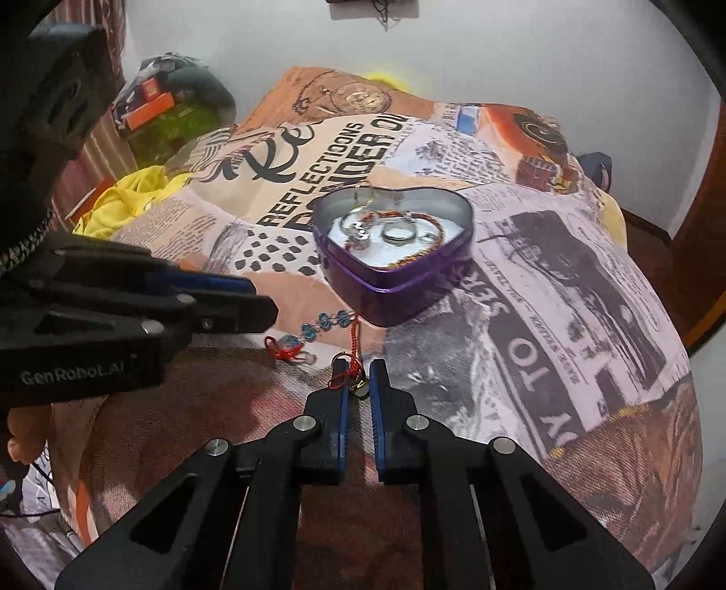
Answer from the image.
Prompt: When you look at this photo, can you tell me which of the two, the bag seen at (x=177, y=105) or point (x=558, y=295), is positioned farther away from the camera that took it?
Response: the bag seen at (x=177, y=105)

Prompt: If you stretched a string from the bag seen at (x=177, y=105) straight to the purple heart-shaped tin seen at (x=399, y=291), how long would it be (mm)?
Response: 1705mm

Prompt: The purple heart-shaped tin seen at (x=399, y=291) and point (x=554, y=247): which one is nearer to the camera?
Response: the purple heart-shaped tin seen at (x=399, y=291)

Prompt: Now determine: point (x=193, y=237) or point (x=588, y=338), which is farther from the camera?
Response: point (x=193, y=237)

